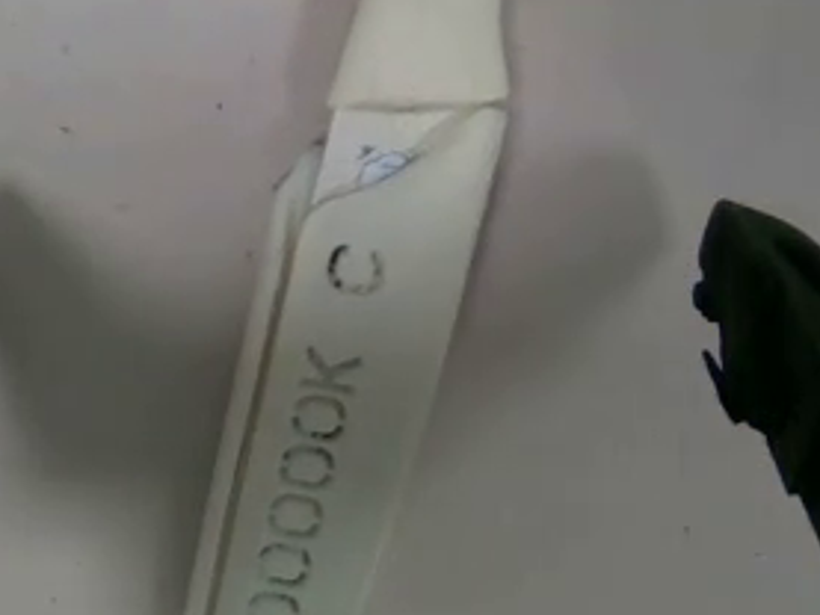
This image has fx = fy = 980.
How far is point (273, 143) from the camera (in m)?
0.13
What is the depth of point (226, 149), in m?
0.13
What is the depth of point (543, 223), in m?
0.13
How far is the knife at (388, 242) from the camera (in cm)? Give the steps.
Real span: about 2.6 cm
Opposite edges: (274, 211), (471, 265)
Apparent span = sqrt((471 - 274)^2 + (265 - 211)^2) = 204 px
Depth = focal length * real span / apparent span = 980 * 2.6 / 204 = 12.5 cm
